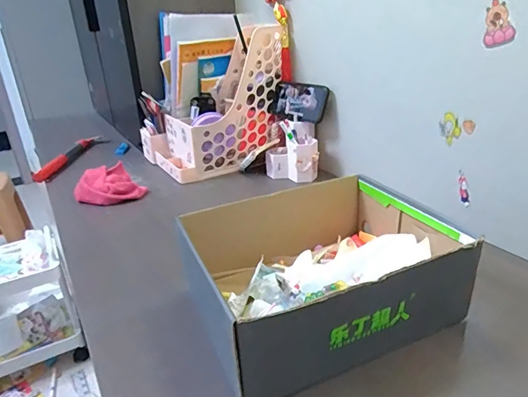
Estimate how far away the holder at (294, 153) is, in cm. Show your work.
Endpoints: (294, 121), (294, 182)
Physical span ≈ 13.5 cm
Span in pixels = 182 − 121 = 61 px
Focal length ≈ 400 px
Depth = focal length × physical span ÷ span in pixels = 400 × 13.5 ÷ 61 = 88.5 cm
